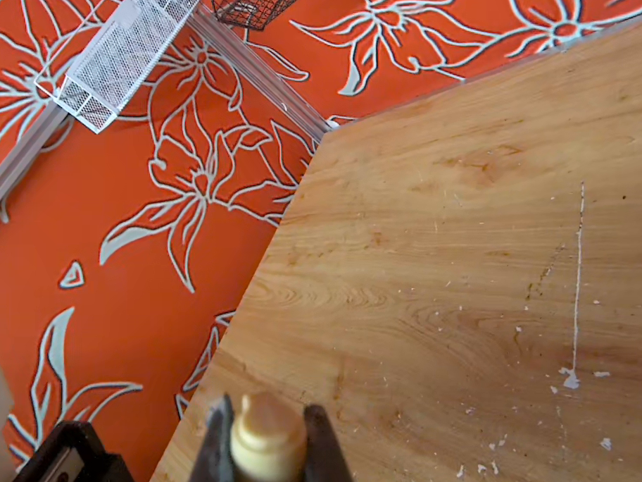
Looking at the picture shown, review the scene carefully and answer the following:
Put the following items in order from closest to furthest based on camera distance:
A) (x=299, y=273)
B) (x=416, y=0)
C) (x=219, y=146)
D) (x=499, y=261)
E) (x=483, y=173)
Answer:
(x=499, y=261) < (x=483, y=173) < (x=416, y=0) < (x=299, y=273) < (x=219, y=146)

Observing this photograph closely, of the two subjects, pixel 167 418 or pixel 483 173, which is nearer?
pixel 483 173

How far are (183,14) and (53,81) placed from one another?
0.237m

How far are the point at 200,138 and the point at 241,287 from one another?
0.896ft

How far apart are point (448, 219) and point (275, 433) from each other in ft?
1.692

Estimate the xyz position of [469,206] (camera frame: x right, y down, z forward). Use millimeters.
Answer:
(164, -41, 553)

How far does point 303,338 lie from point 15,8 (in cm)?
65.8

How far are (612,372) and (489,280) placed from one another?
13.1cm

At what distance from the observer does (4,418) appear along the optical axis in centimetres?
13.5

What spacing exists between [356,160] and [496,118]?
0.266 meters

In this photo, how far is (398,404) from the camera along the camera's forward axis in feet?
1.605

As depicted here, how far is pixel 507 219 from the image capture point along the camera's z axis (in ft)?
1.656

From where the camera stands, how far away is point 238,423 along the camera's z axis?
83 millimetres

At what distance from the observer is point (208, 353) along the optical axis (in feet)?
2.820

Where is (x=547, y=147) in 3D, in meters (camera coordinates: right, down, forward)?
(0.234, -0.095, 0.515)

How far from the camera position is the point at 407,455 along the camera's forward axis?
0.456 meters

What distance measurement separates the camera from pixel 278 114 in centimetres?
95.5

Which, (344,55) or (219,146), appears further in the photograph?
(219,146)

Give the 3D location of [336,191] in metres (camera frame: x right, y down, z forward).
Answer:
(0.022, -0.083, 0.804)

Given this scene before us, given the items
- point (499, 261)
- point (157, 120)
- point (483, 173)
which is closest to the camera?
point (499, 261)

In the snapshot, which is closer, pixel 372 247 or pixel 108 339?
pixel 372 247

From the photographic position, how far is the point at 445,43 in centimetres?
67.7

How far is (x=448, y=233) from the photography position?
22.00 inches
